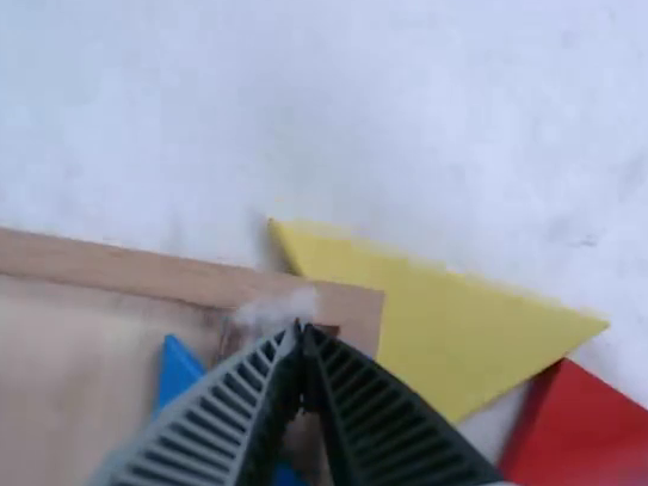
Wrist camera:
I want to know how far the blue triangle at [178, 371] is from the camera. 0.138m.
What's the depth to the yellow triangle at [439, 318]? 0.152m.
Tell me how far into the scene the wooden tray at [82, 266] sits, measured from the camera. 0.147m.
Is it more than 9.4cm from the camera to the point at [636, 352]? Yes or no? Yes.
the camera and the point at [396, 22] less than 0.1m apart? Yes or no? No.
